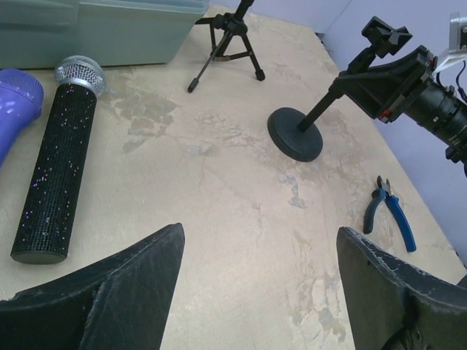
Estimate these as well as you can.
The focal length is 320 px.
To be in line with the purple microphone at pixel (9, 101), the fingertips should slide 24.0 cm left.
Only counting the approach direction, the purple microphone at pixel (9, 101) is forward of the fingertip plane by 16.8 cm.
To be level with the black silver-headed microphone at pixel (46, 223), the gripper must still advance 7.0 cm.
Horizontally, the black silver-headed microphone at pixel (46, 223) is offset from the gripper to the left.
